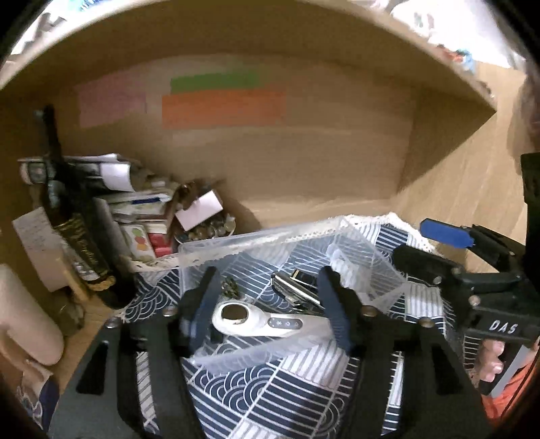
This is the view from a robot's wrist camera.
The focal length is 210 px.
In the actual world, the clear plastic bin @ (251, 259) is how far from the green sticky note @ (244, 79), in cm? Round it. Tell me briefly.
roughly 29 cm
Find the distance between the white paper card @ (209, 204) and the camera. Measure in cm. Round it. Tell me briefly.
I'd estimate 31 cm.
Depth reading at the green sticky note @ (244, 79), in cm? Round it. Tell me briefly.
Its depth is about 27 cm.
